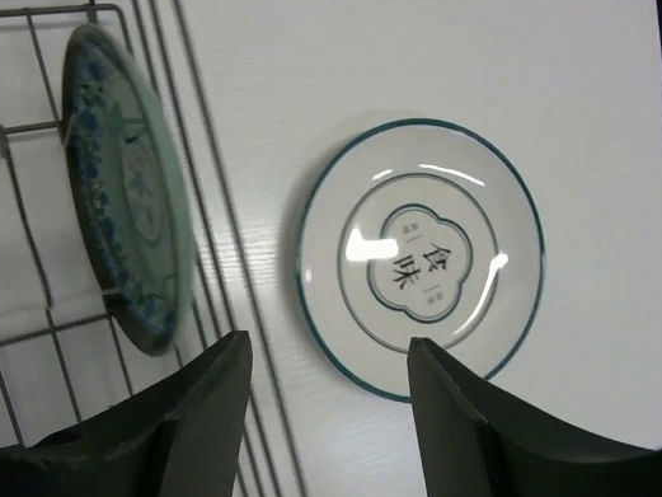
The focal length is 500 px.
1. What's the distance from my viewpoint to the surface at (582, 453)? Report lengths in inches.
2.4 inches
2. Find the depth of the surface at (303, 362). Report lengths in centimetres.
33.6 centimetres
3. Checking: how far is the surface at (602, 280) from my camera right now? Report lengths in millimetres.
430 millimetres
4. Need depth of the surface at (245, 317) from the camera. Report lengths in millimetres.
324 millimetres
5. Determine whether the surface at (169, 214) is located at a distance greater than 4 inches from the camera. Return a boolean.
true
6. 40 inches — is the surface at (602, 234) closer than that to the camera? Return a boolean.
true
